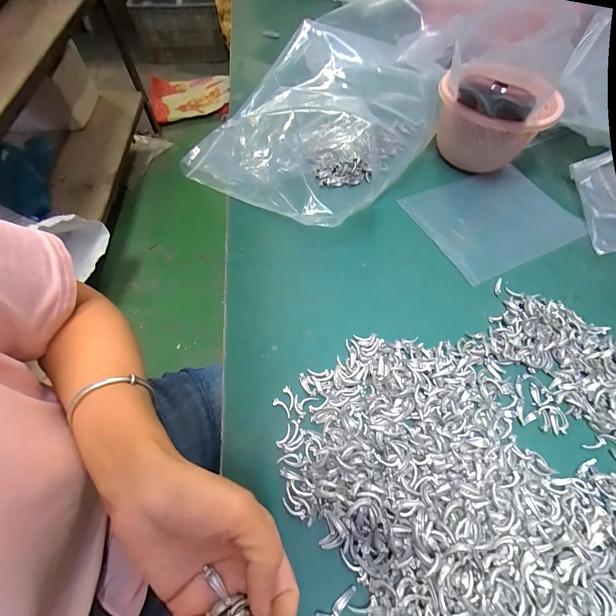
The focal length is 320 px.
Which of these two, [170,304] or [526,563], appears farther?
[170,304]

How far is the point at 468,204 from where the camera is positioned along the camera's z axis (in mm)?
426

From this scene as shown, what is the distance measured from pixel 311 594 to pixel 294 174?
40.3 centimetres

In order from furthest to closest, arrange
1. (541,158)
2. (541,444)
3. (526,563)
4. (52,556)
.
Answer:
1. (541,158)
2. (541,444)
3. (526,563)
4. (52,556)

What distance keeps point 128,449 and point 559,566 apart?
11.82 inches

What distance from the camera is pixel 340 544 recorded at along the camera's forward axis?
8.92 inches

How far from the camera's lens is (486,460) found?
25.4 cm

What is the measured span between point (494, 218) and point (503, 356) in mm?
203

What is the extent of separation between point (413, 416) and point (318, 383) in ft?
0.28

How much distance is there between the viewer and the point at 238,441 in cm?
26.4

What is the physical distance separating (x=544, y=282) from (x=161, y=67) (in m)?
2.55

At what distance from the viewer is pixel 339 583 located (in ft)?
0.72

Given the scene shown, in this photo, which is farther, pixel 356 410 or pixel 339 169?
pixel 339 169

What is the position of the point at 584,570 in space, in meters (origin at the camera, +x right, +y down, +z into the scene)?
(0.192, 0.183, 0.221)

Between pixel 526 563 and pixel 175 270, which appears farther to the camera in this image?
pixel 175 270

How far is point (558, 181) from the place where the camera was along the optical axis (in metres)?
0.45

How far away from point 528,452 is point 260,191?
404mm

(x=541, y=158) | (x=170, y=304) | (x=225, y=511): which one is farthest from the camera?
(x=170, y=304)

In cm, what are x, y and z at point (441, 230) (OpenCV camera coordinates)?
(17.1, -10.0, 40.8)

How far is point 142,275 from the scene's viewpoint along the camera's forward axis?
1.27m

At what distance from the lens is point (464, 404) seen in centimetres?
27.7

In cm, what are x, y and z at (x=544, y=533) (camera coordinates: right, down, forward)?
(16.7, 15.9, 22.5)

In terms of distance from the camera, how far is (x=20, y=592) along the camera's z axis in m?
0.17
